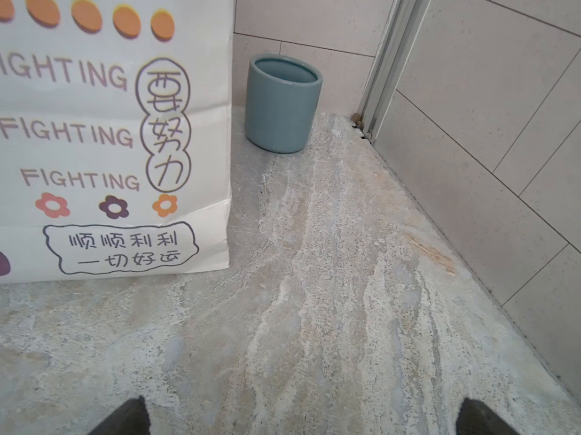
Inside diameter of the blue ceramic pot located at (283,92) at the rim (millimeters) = 68
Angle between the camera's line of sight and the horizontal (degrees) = 39
